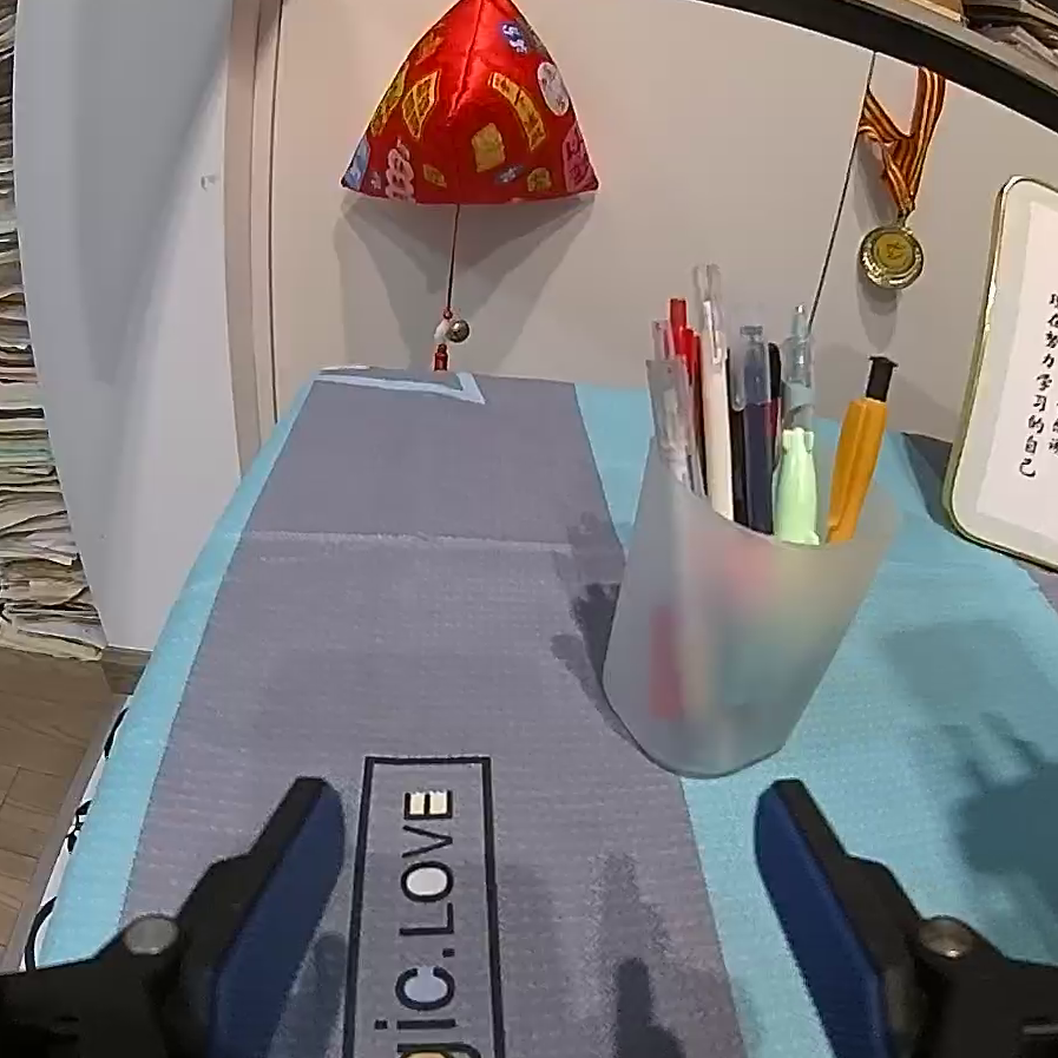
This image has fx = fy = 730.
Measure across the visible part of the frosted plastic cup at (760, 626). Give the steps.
Physical size ≈ 6.9 cm
Opposite edges: (618, 597), (839, 643)
Apparent size = √((839 - 618)² + (643 - 597)²) = 226 px
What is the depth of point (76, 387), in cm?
58.1
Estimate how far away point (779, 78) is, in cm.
48.8
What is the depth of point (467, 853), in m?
0.20
